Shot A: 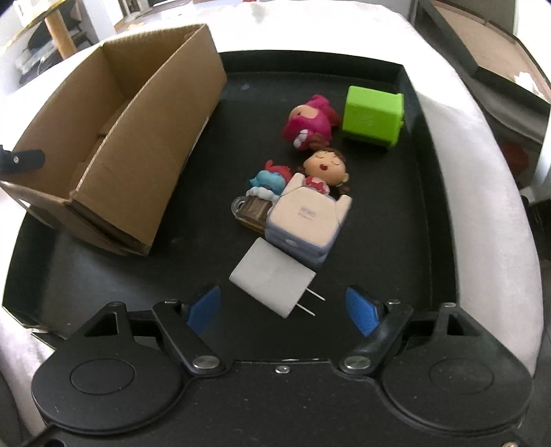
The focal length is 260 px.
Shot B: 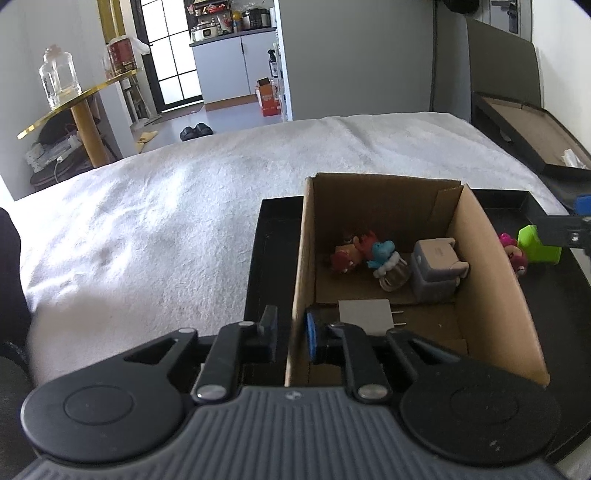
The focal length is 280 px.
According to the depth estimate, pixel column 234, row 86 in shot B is 2.32 metres from the camera.
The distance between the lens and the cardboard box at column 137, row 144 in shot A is 0.14 metres.
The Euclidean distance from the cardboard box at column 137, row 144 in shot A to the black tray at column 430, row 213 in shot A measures 0.22 metres.
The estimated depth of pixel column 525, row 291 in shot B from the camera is 0.23 metres.
